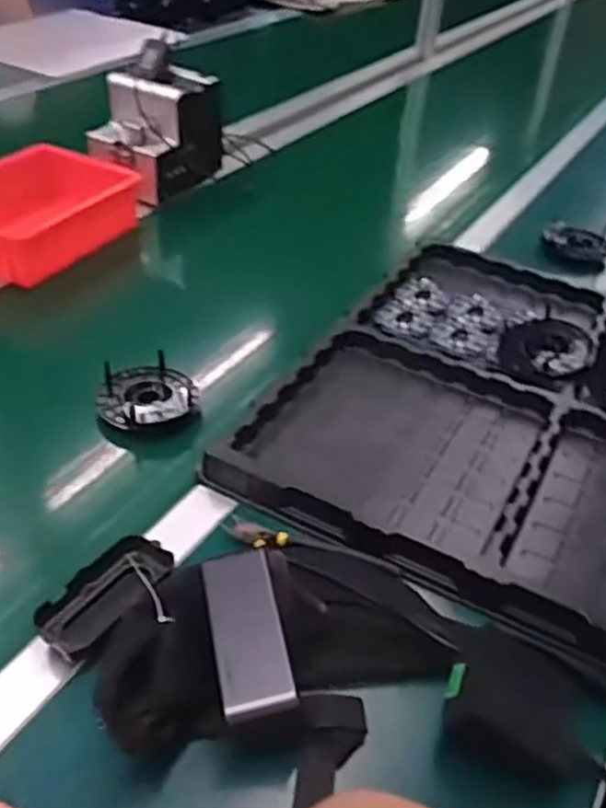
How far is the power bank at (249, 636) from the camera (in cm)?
49.4
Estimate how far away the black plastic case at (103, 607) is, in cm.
56.4
